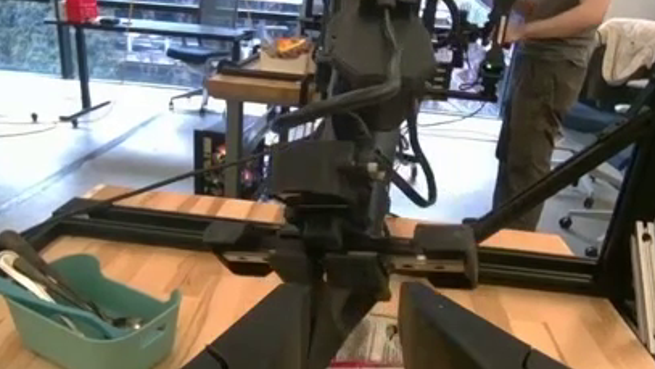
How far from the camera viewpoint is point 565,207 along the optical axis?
10.066 ft

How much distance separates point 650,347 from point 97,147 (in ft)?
12.102

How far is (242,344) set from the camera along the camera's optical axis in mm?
73

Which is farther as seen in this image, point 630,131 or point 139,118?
point 139,118

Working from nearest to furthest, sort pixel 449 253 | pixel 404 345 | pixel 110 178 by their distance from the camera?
pixel 404 345
pixel 449 253
pixel 110 178

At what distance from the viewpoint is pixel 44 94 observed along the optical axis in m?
4.547

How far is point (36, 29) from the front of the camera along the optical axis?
4622 mm

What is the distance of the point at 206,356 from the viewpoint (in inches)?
2.72

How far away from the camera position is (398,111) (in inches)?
13.17

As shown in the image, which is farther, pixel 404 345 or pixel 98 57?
pixel 98 57

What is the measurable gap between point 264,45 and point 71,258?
1.864 m

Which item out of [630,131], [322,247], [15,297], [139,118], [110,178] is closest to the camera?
[322,247]

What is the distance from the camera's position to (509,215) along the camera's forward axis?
0.640m

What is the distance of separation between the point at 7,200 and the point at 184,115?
2061mm

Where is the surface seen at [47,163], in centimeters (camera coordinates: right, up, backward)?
(-180.2, 13.3, -328.5)

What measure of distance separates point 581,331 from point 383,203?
0.371m

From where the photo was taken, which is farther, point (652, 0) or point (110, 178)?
point (652, 0)

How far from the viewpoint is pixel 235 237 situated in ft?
1.157

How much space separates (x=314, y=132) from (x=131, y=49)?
188.59 inches

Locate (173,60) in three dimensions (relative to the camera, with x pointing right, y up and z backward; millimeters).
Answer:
(-1370, 1089, -4624)

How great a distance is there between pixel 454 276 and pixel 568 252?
506 mm

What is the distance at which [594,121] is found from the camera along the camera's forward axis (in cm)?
308.6

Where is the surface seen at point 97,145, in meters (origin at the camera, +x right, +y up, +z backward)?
(-1.646, 0.273, -3.676)
